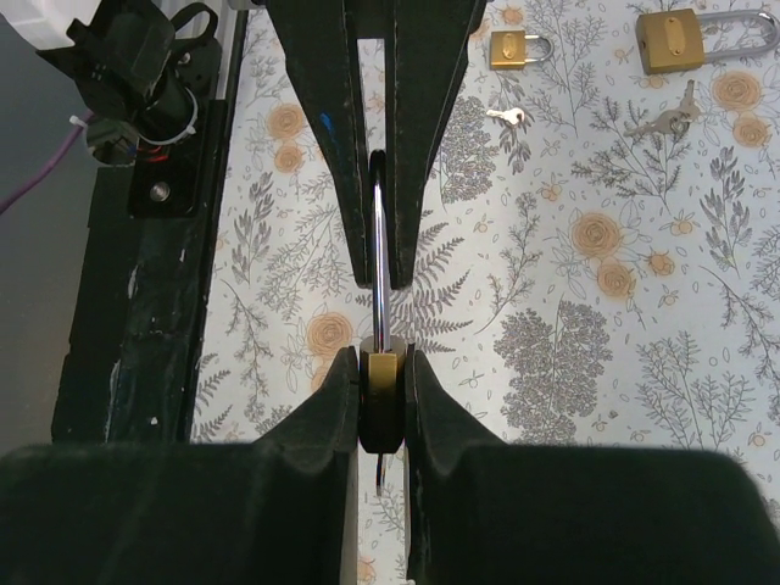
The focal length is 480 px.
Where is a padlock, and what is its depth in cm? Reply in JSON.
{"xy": [507, 43], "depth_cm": 43.8}
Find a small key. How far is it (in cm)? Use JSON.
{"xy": [516, 115], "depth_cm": 43.1}
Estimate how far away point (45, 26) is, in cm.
31.8
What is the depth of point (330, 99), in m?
0.104
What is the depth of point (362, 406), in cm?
9.7
